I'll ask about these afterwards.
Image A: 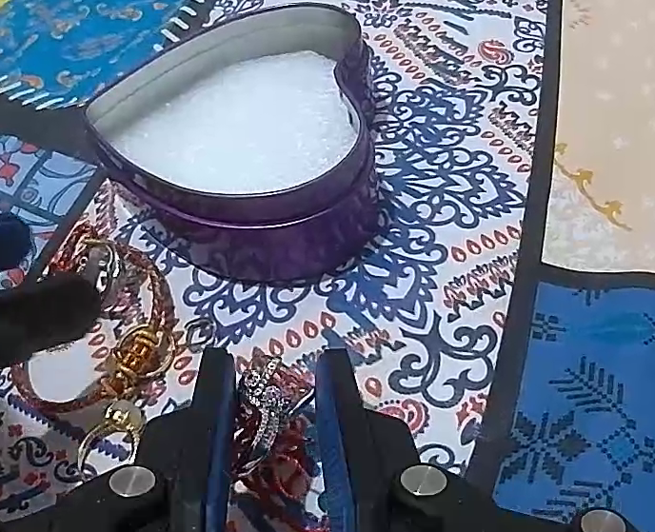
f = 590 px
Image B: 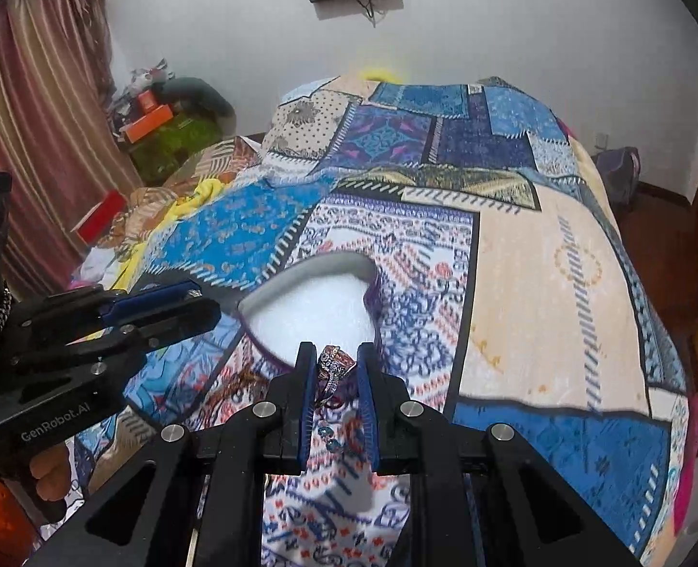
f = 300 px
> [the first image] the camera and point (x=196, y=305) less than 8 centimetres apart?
No
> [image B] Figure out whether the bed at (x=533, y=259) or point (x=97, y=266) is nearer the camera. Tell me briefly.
The bed at (x=533, y=259) is nearer the lens.
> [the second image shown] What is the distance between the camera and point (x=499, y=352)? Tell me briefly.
That's 18.0 centimetres.
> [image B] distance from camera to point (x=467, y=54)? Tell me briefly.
It's about 97.7 centimetres away.
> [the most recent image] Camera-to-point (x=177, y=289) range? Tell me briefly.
Depth: 13.6 centimetres.
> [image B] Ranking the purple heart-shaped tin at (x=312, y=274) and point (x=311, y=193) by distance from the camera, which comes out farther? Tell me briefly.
I'd go with point (x=311, y=193).
